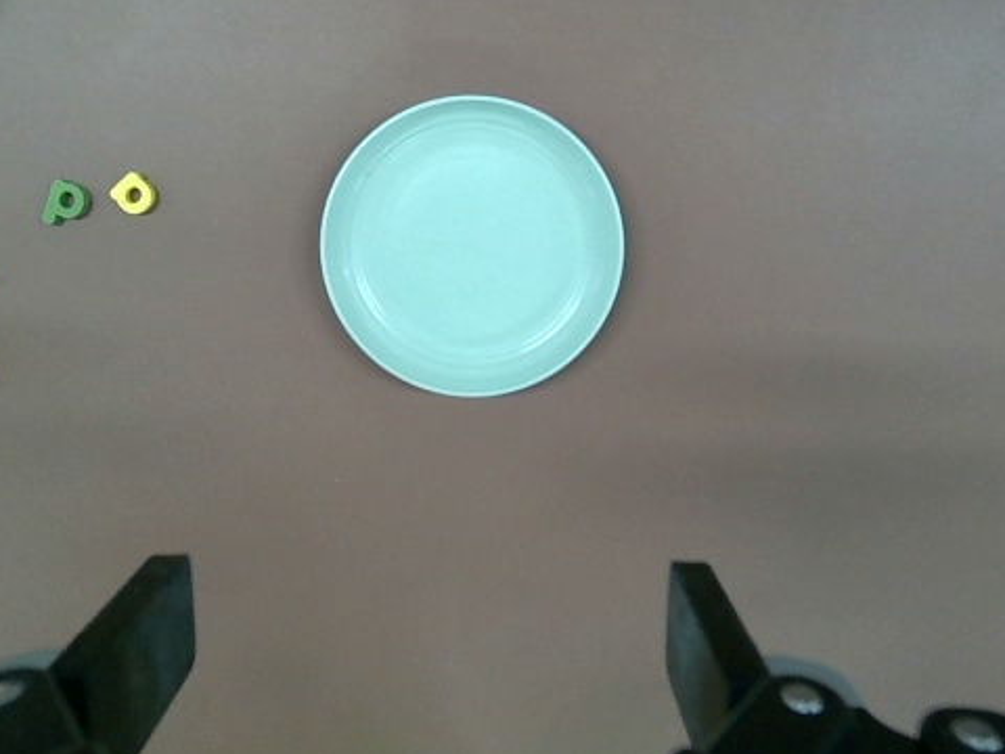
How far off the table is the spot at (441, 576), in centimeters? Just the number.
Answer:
0.0
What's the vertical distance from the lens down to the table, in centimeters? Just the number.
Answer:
55.2
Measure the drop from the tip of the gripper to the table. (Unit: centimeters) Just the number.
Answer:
40.0
